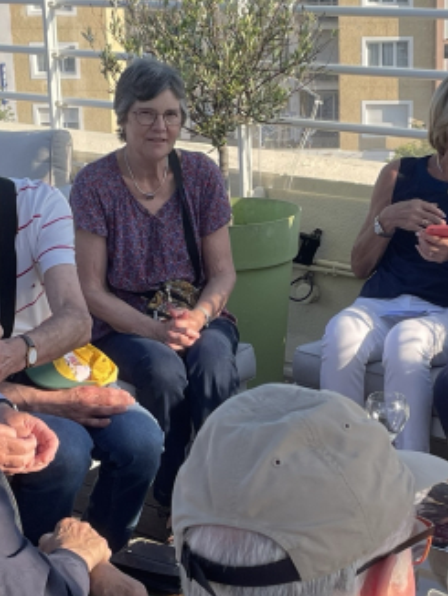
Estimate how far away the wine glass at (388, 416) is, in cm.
257.4
